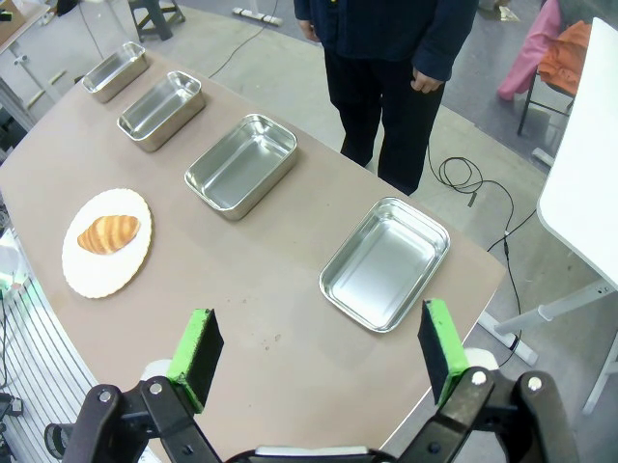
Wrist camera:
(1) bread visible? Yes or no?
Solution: yes
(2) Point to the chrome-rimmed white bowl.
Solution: chrome-rimmed white bowl not found
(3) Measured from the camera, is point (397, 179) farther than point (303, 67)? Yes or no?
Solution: no
